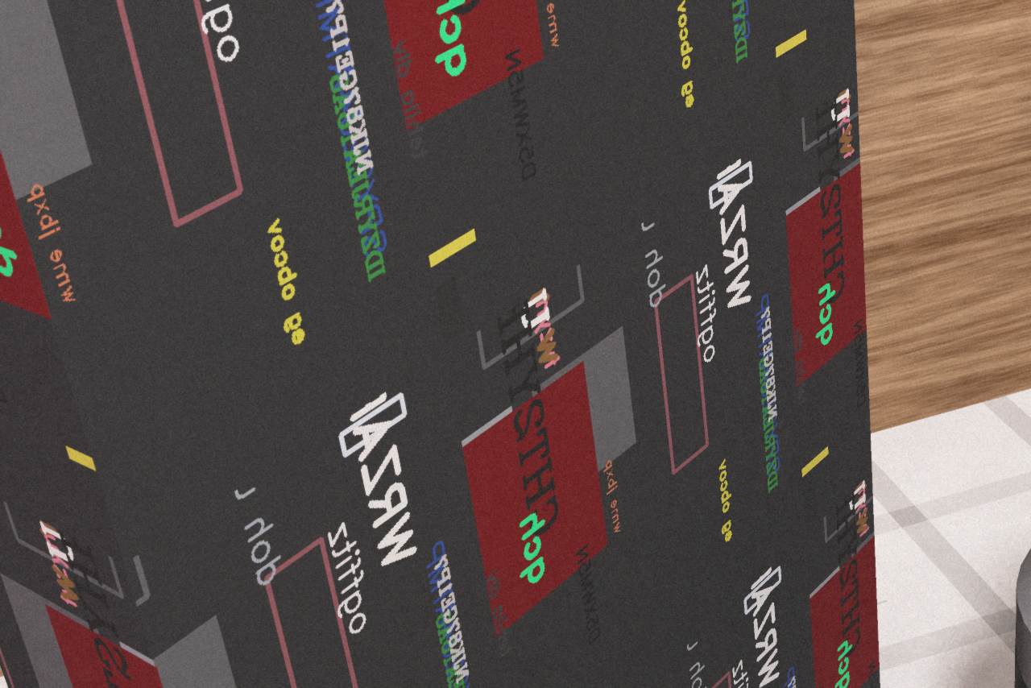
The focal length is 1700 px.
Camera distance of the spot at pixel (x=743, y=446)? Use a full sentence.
As far as I can tell, the spot at pixel (x=743, y=446) is 349 mm from the camera.
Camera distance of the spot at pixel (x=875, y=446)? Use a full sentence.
As far as I can tell, the spot at pixel (x=875, y=446) is 537 mm from the camera.
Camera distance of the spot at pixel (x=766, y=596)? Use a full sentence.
As far as I can tell, the spot at pixel (x=766, y=596) is 371 mm from the camera.
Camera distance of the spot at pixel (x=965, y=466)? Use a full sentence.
As far as I can tell, the spot at pixel (x=965, y=466) is 521 mm from the camera.
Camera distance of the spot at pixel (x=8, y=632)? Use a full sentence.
As far as I can tell, the spot at pixel (x=8, y=632) is 274 mm from the camera.
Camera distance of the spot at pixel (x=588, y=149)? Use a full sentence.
As far as I can tell, the spot at pixel (x=588, y=149) is 287 mm from the camera.
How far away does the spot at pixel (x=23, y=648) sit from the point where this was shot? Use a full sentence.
The spot at pixel (x=23, y=648) has a depth from the camera of 272 mm.
